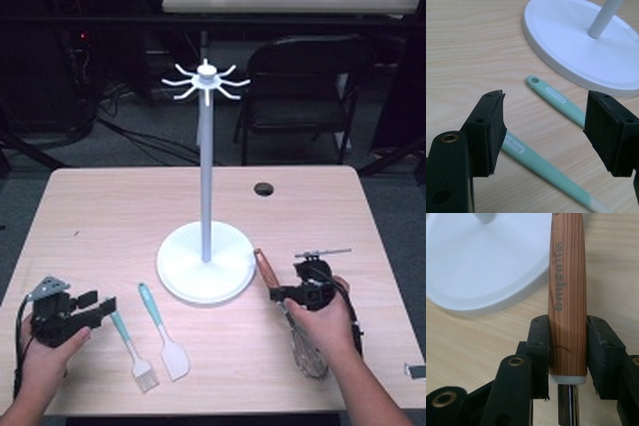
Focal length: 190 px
From the camera's point of view, which is nearer: the whisk located at column 566, row 293 or point column 602, row 284?
the whisk located at column 566, row 293
Which sits closer to the camera, point column 570, row 349 or point column 504, row 295, in this frame?
point column 570, row 349
Under 2.5 centimetres from the camera, point column 629, row 386?
no
Distance, point column 504, row 295 to the whisk located at column 566, row 293? [centimeters]
8.5 centimetres
Which is the far one, point column 457, row 226 or point column 520, row 338?
point column 457, row 226
What distance separates point column 576, row 245 from the camera? [centimeters]
8.6 centimetres
Point column 602, row 284 and point column 629, row 386: distance? [centimeters]
9.4 centimetres
